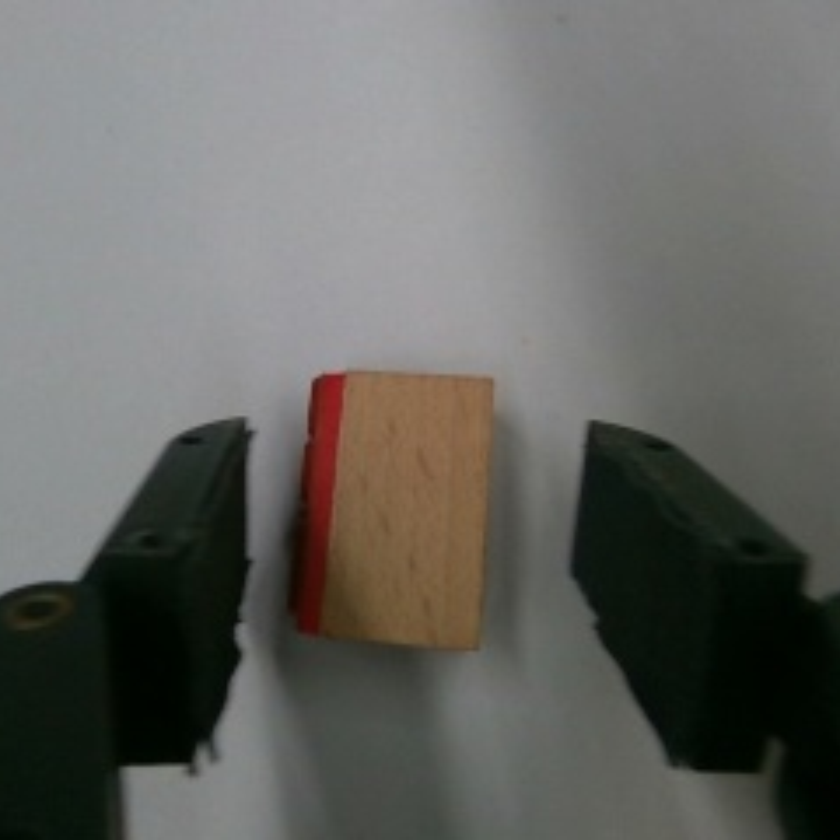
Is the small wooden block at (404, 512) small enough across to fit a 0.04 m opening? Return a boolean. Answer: True
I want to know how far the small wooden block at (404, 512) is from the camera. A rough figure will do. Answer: It's roughly 10 cm from the lens.
